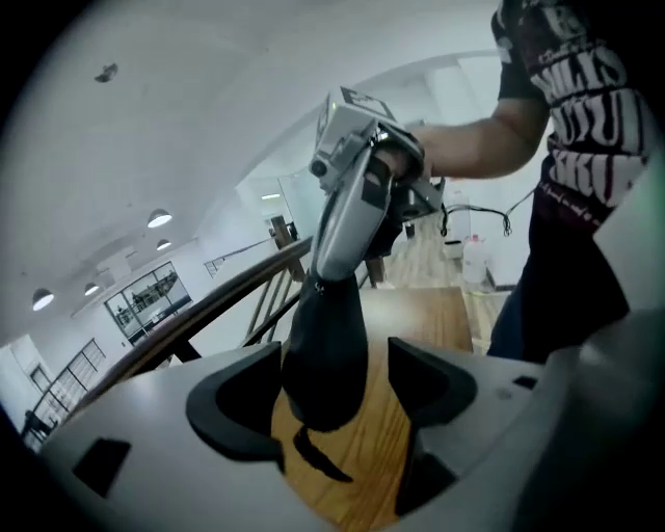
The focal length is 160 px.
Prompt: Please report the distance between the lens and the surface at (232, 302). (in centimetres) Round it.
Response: 48 cm

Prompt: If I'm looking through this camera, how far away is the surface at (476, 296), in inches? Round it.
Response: 47 in

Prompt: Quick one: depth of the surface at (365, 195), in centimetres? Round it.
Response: 11 cm

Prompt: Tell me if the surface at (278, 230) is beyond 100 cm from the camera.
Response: yes

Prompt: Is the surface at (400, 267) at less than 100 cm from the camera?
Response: no

